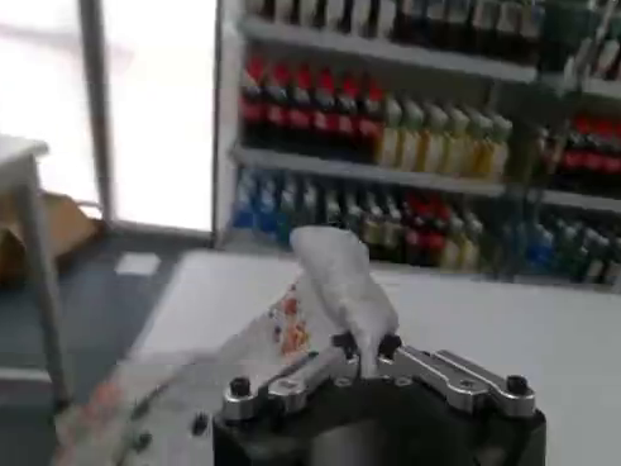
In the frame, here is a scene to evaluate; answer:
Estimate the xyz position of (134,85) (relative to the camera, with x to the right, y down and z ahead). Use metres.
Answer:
(-0.739, -0.623, 1.822)

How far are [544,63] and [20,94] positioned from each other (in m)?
2.040

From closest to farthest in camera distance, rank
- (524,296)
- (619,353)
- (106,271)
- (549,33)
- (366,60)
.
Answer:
(619,353), (524,296), (549,33), (366,60), (106,271)

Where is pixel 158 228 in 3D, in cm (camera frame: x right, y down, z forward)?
(-73.3, -2.1, 208.6)

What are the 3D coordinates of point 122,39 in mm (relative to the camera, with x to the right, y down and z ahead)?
(-762, -784, 1755)

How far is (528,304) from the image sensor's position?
57.1 centimetres

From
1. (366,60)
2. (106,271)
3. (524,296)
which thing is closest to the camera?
(524,296)

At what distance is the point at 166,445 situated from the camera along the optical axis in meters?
0.318

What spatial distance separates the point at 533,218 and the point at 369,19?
77.8 centimetres

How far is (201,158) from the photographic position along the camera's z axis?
6.364ft

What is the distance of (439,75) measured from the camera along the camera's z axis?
5.025ft

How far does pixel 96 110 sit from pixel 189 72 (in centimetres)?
42.9

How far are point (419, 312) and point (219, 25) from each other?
2.969ft

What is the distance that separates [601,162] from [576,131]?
0.454 ft

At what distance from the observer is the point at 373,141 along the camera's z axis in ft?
4.319

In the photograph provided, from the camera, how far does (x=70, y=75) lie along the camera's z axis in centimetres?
182.2

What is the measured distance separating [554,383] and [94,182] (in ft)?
6.716

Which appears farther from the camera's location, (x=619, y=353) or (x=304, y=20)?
(x=304, y=20)

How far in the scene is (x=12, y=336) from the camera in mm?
1450

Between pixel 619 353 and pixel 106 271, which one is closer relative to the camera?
pixel 619 353

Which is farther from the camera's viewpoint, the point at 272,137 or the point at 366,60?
the point at 366,60

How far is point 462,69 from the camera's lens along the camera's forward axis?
1.202m

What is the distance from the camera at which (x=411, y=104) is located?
1.326 metres
